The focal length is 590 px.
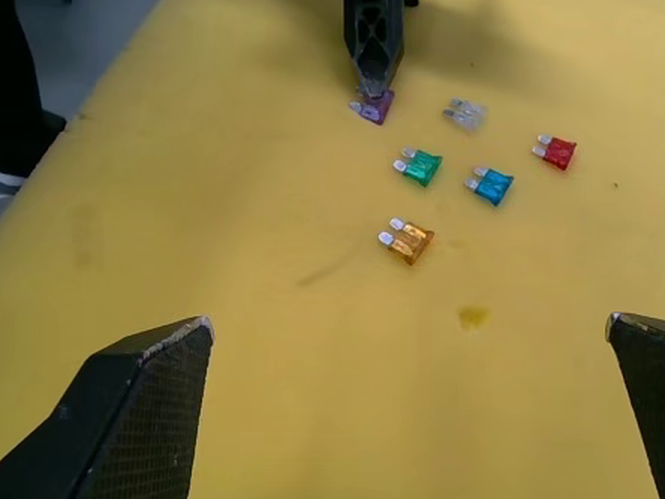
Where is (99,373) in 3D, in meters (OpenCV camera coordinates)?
(-0.029, 0.015, 0.072)

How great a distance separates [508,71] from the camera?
0.325 metres

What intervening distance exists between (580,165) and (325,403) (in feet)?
0.606

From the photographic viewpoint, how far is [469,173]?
276 mm

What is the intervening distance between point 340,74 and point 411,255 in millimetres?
112

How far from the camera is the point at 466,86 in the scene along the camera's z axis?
311 mm

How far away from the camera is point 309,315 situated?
220mm

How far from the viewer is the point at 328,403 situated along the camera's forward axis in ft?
0.663

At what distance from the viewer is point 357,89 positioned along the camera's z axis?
0.963ft

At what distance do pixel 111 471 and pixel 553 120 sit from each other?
0.298 m

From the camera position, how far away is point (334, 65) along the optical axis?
30.3 cm

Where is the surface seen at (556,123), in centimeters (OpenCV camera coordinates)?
(11.9, -6.7, 30.8)

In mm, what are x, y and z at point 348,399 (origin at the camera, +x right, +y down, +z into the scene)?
(6, 53, 204)

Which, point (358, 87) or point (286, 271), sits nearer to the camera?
point (286, 271)

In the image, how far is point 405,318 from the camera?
22.6cm

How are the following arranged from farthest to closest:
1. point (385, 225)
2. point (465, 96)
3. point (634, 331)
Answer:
point (465, 96)
point (385, 225)
point (634, 331)

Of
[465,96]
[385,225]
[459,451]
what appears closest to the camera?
[459,451]

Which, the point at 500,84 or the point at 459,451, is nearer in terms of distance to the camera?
the point at 459,451

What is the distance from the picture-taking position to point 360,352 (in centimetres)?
21.5

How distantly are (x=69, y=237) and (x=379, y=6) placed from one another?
7.01 inches

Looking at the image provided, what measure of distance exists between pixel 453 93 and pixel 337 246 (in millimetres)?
120

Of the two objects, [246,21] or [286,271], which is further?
[246,21]

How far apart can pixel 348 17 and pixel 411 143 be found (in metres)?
0.073
